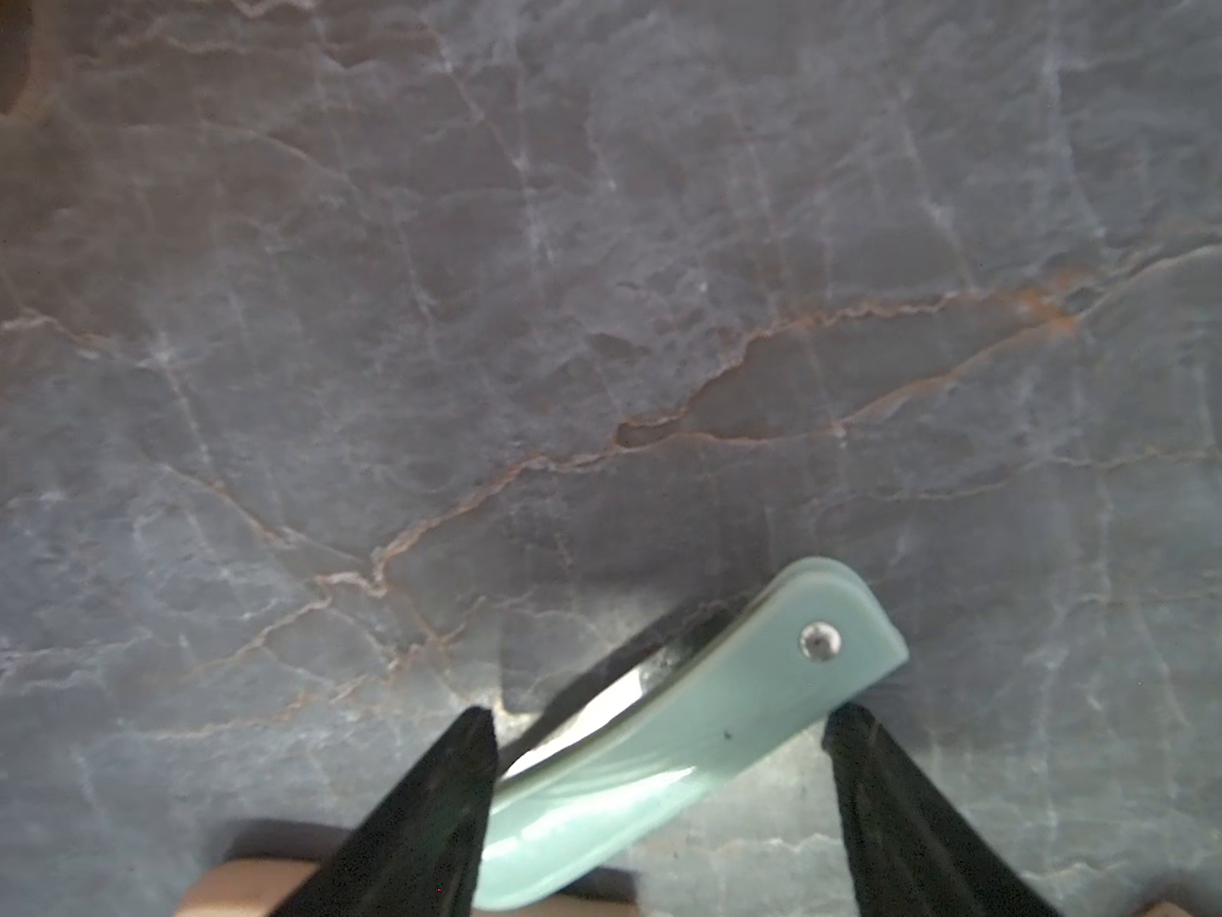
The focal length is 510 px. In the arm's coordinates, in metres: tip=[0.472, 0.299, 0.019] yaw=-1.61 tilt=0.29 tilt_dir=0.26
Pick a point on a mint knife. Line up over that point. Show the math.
Mint knife: pixel (714, 691)
Going straight down, the gripper lands at: (658, 742)
Gap right in the picture ≈ 0.010 m
Gap up in the picture ≈ 0.013 m
Picture right, in the arm's axes = (cos(yaw), sin(yaw)) = (cos(-1.61), sin(-1.61)) = (-0.039, -0.999)
Picture up, in the arm's axes = (-sin(yaw), cos(yaw)) = (0.999, -0.039)
Move = gap right · picture right + gap up · picture up = 0.010 · (-0.039, -0.999) + 0.013 · (0.999, -0.039) = (0.013, -0.010) m
Target = tip + move = (0.472, 0.299) + (0.013, -0.010) = (0.485, 0.289) m
Distance to move = √(0.013² + (-0.010)²) = 0.016 m
Lined up before moving (within 0.02 m)? 0.016 < 0.02, so yes
